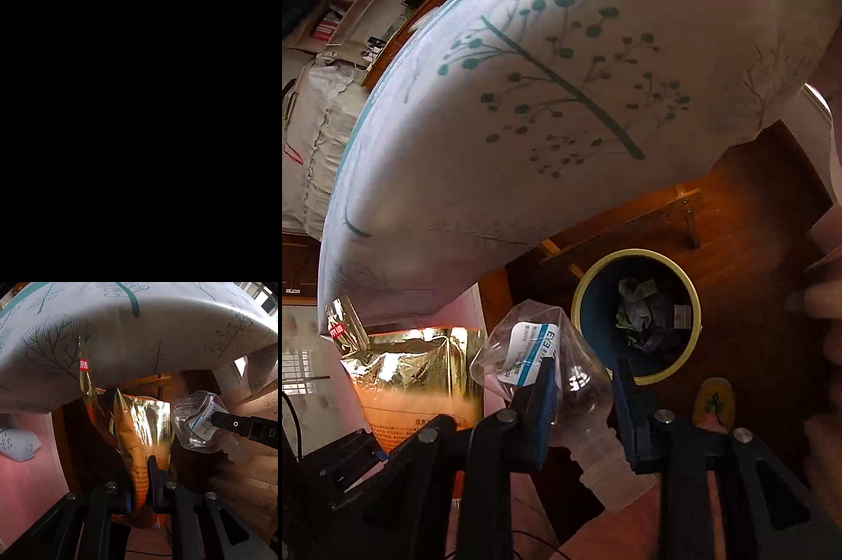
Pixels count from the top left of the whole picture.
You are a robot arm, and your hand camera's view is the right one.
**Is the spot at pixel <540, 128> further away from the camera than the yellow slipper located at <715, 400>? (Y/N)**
N.

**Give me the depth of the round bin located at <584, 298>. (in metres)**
0.506

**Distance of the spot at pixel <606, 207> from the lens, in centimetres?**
18.1

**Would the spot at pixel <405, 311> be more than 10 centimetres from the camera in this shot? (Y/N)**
Y.

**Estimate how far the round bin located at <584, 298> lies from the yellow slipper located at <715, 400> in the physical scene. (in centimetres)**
40.6

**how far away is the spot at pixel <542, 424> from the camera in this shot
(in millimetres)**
76

